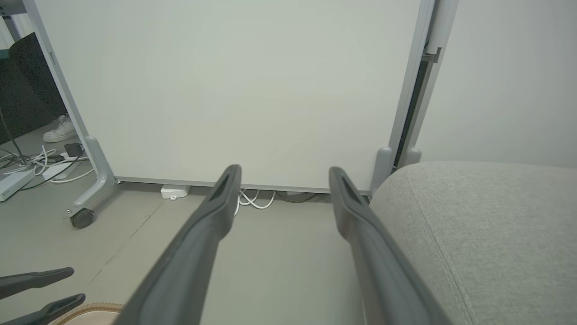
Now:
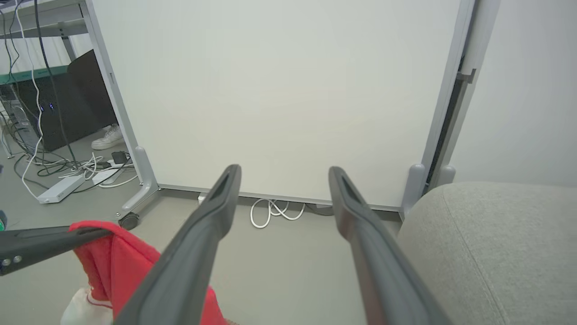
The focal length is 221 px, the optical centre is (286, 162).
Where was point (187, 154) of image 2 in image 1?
[145, 143]
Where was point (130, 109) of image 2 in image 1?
[75, 93]
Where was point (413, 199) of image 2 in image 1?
[380, 182]
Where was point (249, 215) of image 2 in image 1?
hidden
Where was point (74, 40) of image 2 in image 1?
[19, 20]
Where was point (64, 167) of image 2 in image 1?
[11, 162]
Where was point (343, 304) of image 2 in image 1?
[313, 291]
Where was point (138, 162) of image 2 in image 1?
[91, 154]
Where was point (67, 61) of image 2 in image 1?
[11, 43]
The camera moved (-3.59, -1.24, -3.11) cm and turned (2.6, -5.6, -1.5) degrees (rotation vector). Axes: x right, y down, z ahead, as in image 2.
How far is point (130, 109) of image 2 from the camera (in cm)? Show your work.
Match in image 1: (75, 93)
Lens distortion: too large to triangulate
Depth ~ 75.6 cm
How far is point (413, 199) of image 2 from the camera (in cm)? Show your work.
Match in image 1: (380, 182)
Lens distortion: small
With the camera's turn undone = (380, 182) rotated by (-2.6, 5.6, 1.5) degrees = (407, 196)
Parallax in x = 407 - 413 = -6 px, too small to triangulate
Depth ~ 68.5 cm
